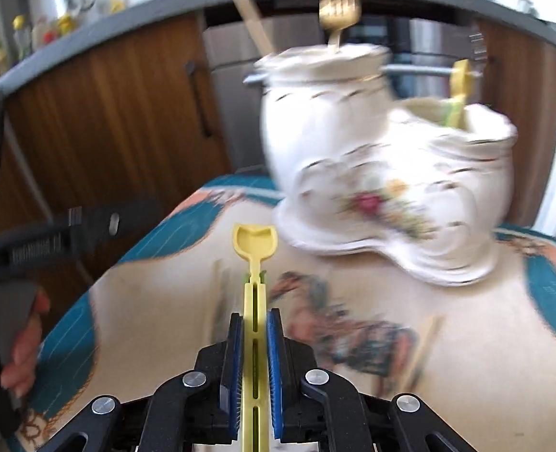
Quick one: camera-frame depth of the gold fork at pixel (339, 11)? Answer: I'd say 19.5 cm.
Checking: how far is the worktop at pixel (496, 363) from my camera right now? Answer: 13.7 cm from the camera.
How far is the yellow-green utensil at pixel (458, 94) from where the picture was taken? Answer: Approximately 17.1 cm.
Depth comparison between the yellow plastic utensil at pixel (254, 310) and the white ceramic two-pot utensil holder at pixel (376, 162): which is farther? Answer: That's the white ceramic two-pot utensil holder.
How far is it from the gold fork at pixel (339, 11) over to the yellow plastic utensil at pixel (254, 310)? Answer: Somewhere around 23.6 cm.
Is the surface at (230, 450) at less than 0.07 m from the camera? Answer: no
